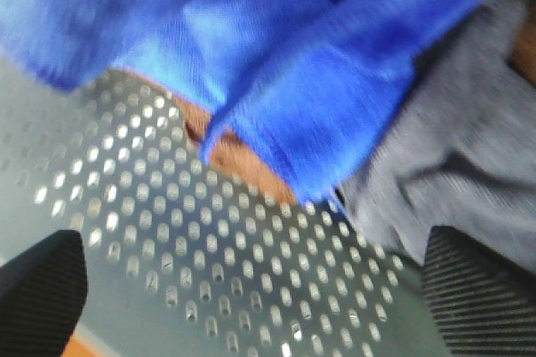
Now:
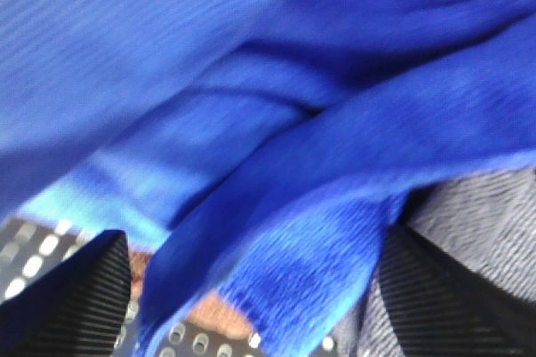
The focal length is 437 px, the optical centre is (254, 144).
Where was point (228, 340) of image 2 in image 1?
[262, 204]
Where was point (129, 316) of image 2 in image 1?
[194, 169]
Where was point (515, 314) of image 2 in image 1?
on the gripper
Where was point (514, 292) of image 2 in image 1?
[482, 168]
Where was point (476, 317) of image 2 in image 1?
on the gripper
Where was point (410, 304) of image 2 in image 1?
on the gripper
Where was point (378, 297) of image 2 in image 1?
[375, 157]
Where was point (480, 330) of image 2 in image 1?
on the gripper
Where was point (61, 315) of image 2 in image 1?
on the gripper
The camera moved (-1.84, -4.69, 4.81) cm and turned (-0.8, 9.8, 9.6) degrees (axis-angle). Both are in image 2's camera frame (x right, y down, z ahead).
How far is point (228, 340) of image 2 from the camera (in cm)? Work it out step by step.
Match in image 1: (262, 204)
Lens distortion: small
Without the rotation = (262, 204) rotated by (0.8, -9.8, -9.6) degrees = (197, 202)
Shift in y = 202 − 340 = -138 px
Pixels from centre = 202 − 144 = 58 px
Depth = (focal length × move down − pixels from centre × move ahead) ÷ shift = (437 × (-4.69) − 58 × 4.81) ÷ (-138) = (-2049.53 − 278.98) ÷ (-138) = -2328.51 ÷ (-138) = 16.9 cm
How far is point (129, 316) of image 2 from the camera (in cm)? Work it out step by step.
Match in image 1: (194, 169)
Lens distortion: small
Without the rotation = (194, 169) rotated by (0.8, -9.8, -9.6) degrees = (120, 180)
Shift in y = 180 − 316 = -136 px
Pixels from centre = 180 − 144 = 36 px
Depth = (focal length × move down − pixels from centre × move ahead) ÷ shift = (437 × (-4.69) − 36 × 4.81) ÷ (-136) = (-2049.53 − 173.16) ÷ (-136) = -2222.69 ÷ (-136) = 16.3 cm
